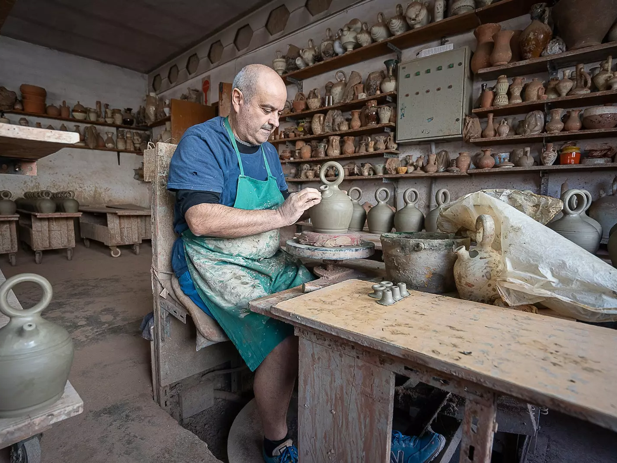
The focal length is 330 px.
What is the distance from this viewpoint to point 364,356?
964mm

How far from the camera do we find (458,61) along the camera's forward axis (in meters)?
3.45

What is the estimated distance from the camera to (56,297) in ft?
11.9

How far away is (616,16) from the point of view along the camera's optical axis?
2.76 m

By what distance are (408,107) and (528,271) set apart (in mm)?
3047

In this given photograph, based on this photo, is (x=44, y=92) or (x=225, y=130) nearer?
(x=225, y=130)

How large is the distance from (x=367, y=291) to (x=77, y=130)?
8.34m

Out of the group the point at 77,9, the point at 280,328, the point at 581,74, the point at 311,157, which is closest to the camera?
the point at 280,328

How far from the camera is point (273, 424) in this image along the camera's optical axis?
148cm

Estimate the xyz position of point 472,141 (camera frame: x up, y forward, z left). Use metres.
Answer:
(0.90, 3.38, -1.63)

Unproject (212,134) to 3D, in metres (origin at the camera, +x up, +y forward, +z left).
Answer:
(0.48, 1.65, 0.48)

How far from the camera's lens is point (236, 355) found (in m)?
2.23

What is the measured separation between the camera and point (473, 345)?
88cm

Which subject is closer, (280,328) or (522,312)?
(522,312)

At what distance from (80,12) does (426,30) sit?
19.2 ft

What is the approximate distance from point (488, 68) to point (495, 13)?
563 millimetres

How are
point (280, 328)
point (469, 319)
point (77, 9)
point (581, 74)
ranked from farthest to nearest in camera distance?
point (77, 9)
point (581, 74)
point (280, 328)
point (469, 319)

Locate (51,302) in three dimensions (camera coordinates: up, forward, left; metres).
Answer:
(-0.75, 3.45, 2.70)

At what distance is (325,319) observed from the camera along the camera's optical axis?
1031 millimetres

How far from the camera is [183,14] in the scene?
5781mm

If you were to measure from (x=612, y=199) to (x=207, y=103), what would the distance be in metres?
6.73

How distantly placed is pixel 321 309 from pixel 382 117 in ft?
11.3

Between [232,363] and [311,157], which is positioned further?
[311,157]
